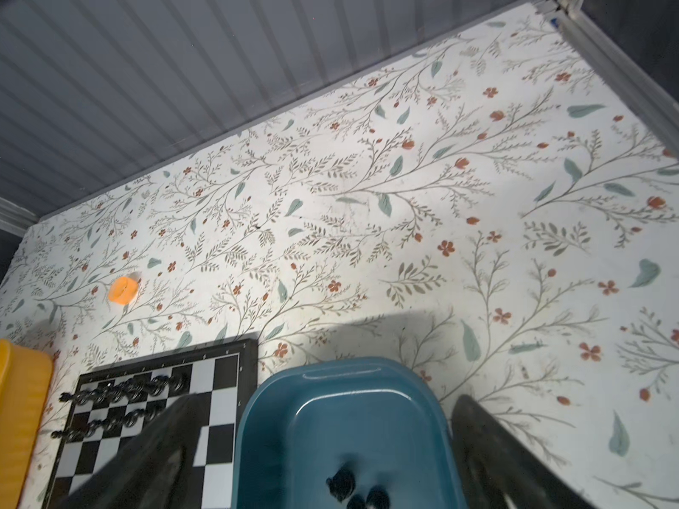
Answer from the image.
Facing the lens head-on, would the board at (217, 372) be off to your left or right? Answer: right
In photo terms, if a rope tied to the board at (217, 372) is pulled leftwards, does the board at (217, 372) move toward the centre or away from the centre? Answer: away from the centre
